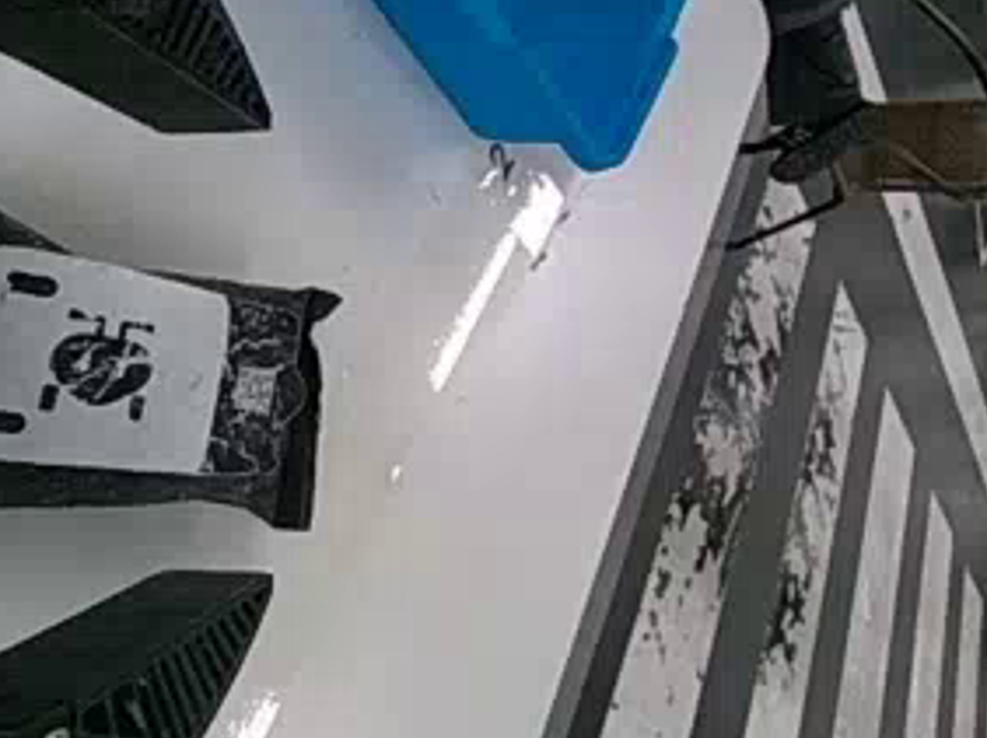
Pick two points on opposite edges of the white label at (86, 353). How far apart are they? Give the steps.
True size ≈ 5.1 cm
Endpoints: (65, 464), (104, 268)
Apparent size = √((104 - 65)² + (464 - 268)²) = 200 px
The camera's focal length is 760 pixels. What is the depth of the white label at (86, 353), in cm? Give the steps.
Depth = focal length · true size / apparent size = 760 · 5.1 / 200 = 19.4 cm
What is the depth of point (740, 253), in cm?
242.6
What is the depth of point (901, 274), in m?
3.967
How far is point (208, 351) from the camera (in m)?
0.217
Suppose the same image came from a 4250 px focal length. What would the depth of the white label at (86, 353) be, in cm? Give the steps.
Depth = focal length · true size / apparent size = 4250 · 5.1 / 200 = 108.4 cm
